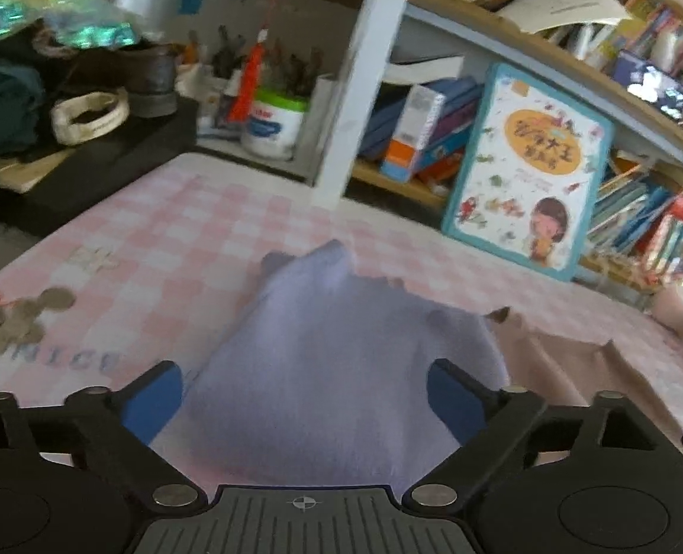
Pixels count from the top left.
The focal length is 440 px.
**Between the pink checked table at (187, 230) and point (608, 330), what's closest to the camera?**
the pink checked table at (187, 230)

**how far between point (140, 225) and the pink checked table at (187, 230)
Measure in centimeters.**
roughly 4.4 centimeters

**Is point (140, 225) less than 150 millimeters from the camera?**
nope

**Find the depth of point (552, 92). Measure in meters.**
roughly 0.606 meters

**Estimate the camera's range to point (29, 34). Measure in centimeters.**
roughly 37.6 centimeters

